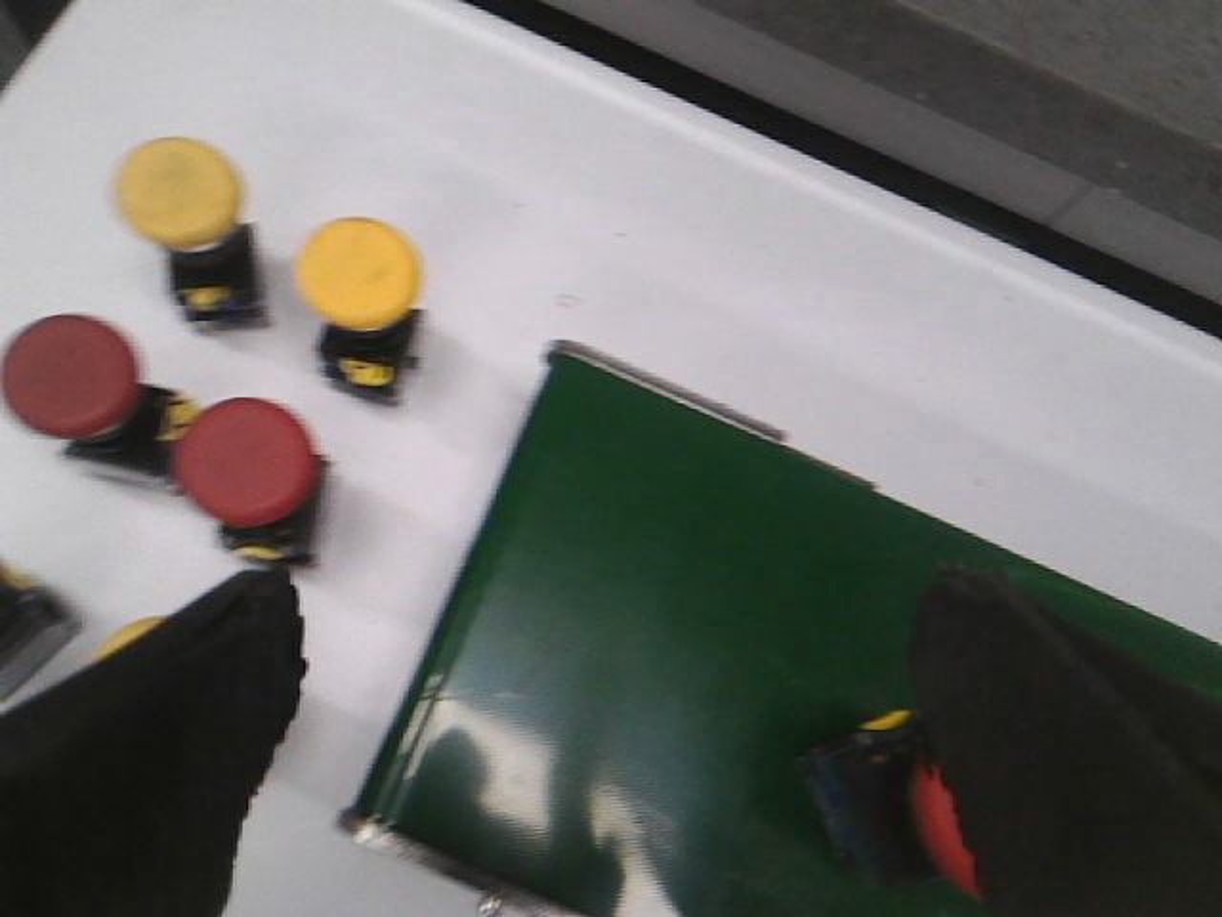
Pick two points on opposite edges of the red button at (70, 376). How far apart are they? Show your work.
Actual size: about 3.5 cm
Endpoints: (70, 316), (70, 436)
Size in the image = 436 - 316 = 120 px
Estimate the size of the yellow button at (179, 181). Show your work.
Actual size: about 3.5 cm
Endpoints: (179, 138), (179, 249)
Size in the image = 249 - 138 = 111 px
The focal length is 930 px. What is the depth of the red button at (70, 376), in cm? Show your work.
Depth = focal length * actual size / size in the image = 930 * 3.5 / 120 = 27.1 cm
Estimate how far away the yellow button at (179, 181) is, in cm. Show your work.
Depth = focal length * actual size / size in the image = 930 * 3.5 / 111 = 29.3 cm
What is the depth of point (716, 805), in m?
0.261
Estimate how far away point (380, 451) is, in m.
0.344
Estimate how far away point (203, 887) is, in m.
0.085
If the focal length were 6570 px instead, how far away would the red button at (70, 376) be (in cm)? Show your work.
Depth = focal length * actual size / size in the image = 6570 * 3.5 / 120 = 191.6 cm
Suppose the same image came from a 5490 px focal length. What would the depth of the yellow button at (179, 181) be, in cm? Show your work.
Depth = focal length * actual size / size in the image = 5490 * 3.5 / 111 = 173.1 cm
